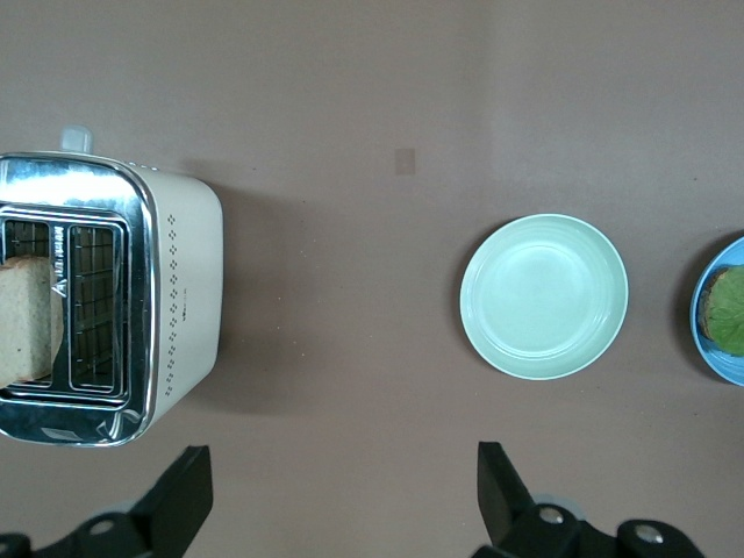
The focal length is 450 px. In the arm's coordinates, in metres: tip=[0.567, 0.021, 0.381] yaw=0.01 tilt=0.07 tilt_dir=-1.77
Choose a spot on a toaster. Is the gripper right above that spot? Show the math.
Toaster: at (128, 233)
Where the gripper would land: (371, 286)
Gap right in the picture ≈ -0.188 m
Gap up in the picture ≈ 0.077 m
Picture right, in the arm's axes = (cos(yaw), sin(yaw)) = (cos(0.01), sin(0.01)) = (1.000, 0.010)
Picture up, in the arm's axes = (-sin(yaw), cos(yaw)) = (-0.010, 1.000)
Move = gap right · picture right + gap up · picture up = -0.188 · (1.000, 0.010) + 0.077 · (-0.010, 1.000) = (-0.189, 0.075) m
New position = tip + move = (0.567, 0.021) + (-0.189, 0.075) = (0.378, 0.096) m
Length of the move = √((-0.189)² + 0.075²) = 0.203 m
Lined up (within 0.02 m)? 0.203 ≥ 0.02, so no
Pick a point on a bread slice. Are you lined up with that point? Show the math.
Bread slice: at (31, 326)
Where the gripper would land: (371, 286)
Gap right in the picture ≈ -0.274 m
Gap up in the picture ≈ 0.003 m
Picture right, in the arm's axes = (cos(yaw), sin(yaw)) = (cos(0.01), sin(0.01)) = (1.000, 0.010)
Picture up, in the arm's axes = (-sin(yaw), cos(yaw)) = (-0.010, 1.000)
Move = gap right · picture right + gap up · picture up = -0.274 · (1.000, 0.010) + 0.003 · (-0.010, 1.000) = (-0.274, 0.000) m
New position = tip + move = (0.567, 0.021) + (-0.274, 0.000) = (0.293, 0.021) m
Length of the move = √((-0.274)² + 0.000²) = 0.274 m
Lined up (within 0.02 m)? 0.274 ≥ 0.02, so no
